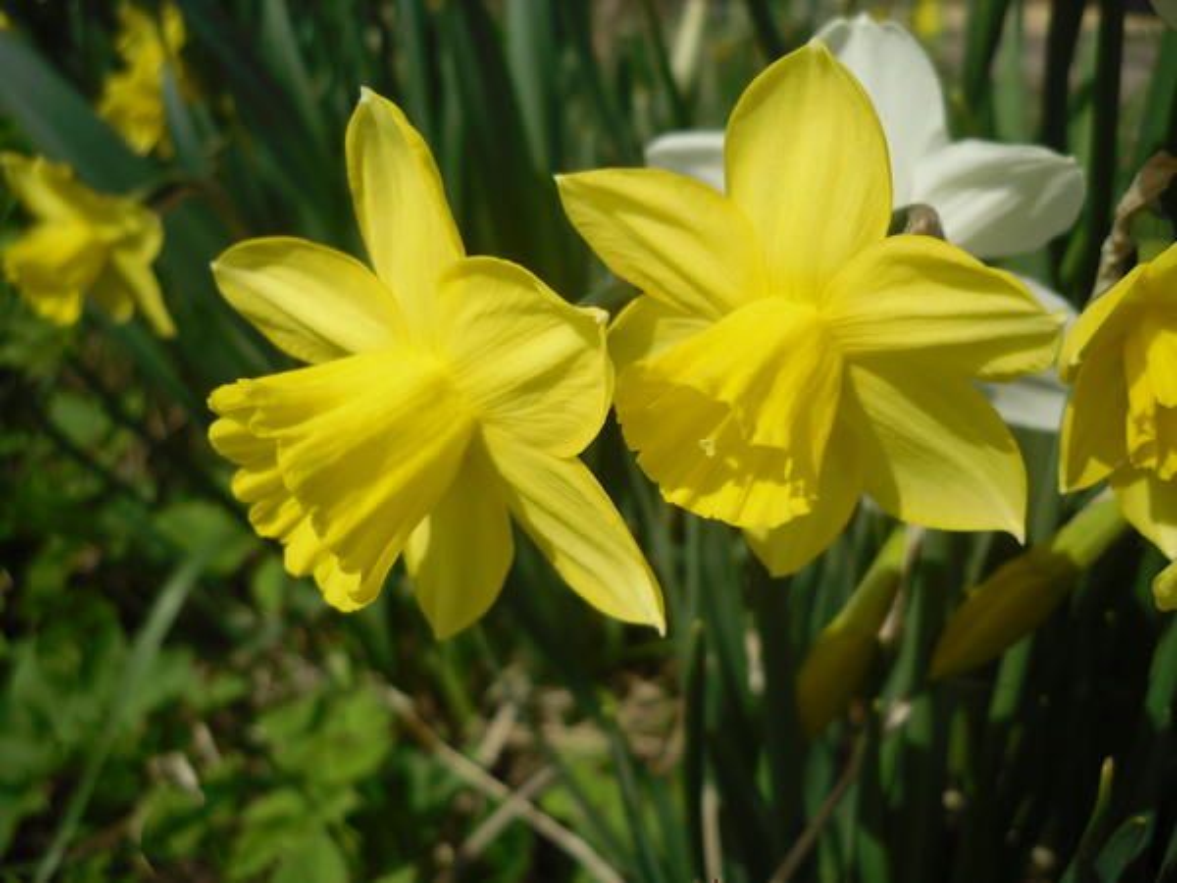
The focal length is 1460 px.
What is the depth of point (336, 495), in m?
0.264
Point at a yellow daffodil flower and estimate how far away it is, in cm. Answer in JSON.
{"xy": [422, 405], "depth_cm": 26.3}
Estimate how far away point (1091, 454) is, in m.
0.254
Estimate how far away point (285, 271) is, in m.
0.283
